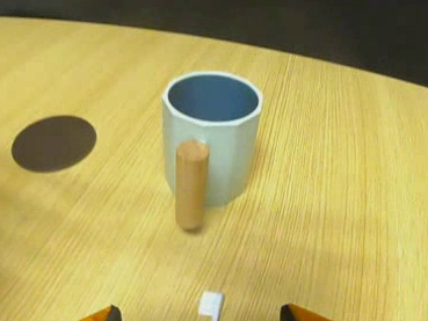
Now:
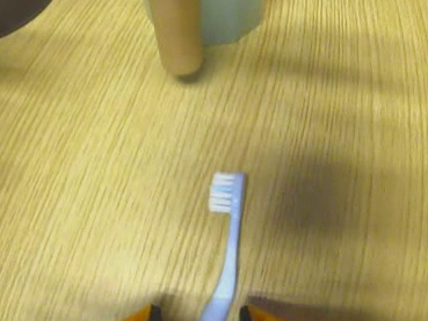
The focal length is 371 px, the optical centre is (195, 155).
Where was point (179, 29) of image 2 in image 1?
[191, 202]
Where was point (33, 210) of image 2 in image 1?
[74, 305]
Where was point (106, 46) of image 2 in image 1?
[133, 197]
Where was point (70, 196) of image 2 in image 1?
[103, 299]
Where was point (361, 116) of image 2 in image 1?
[307, 259]
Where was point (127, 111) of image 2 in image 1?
[146, 247]
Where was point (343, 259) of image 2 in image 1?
out of view
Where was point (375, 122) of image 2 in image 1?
[315, 264]
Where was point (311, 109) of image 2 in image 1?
[271, 255]
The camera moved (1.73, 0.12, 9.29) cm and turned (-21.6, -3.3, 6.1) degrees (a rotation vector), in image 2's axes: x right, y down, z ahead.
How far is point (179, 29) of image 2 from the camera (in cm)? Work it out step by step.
In image 1: (191, 202)
Lens distortion: too large to triangulate
Depth by eye: about 14.3 cm
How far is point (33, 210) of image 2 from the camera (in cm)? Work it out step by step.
In image 1: (74, 305)
Lens distortion: too large to triangulate
Depth by eye: about 16.3 cm
